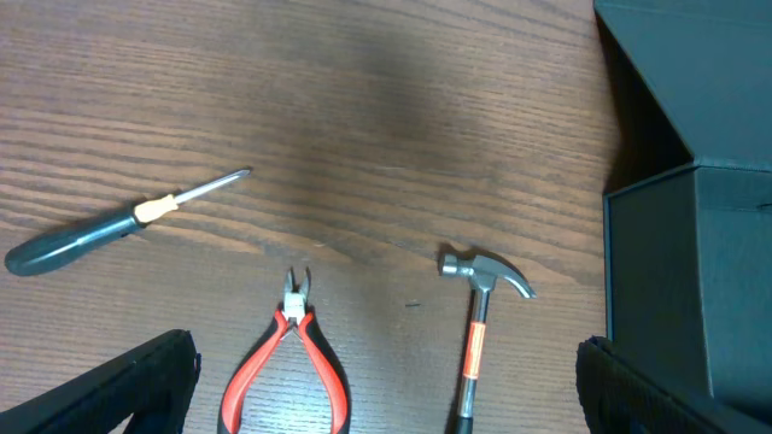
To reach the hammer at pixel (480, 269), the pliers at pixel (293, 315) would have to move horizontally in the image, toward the right.
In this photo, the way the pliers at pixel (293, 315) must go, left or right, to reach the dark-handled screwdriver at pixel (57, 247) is left.
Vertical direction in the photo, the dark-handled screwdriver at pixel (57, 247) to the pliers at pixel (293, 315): down.
